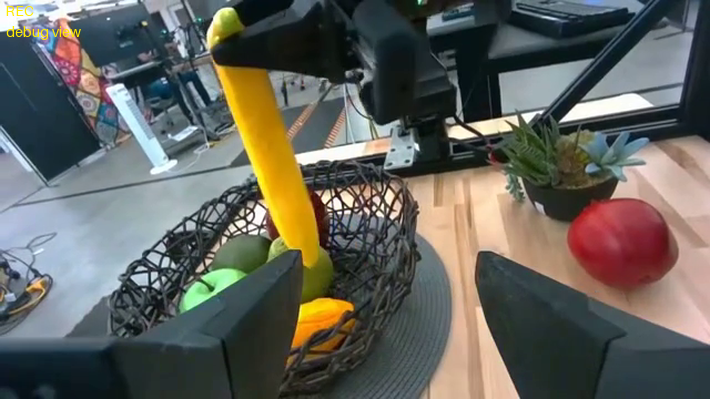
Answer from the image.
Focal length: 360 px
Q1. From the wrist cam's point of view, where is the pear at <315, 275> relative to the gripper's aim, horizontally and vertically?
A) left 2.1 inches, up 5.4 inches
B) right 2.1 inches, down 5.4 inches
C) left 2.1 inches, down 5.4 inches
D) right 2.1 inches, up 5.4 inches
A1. C)

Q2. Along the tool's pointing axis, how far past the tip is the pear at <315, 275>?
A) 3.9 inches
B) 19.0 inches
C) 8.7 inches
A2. C)

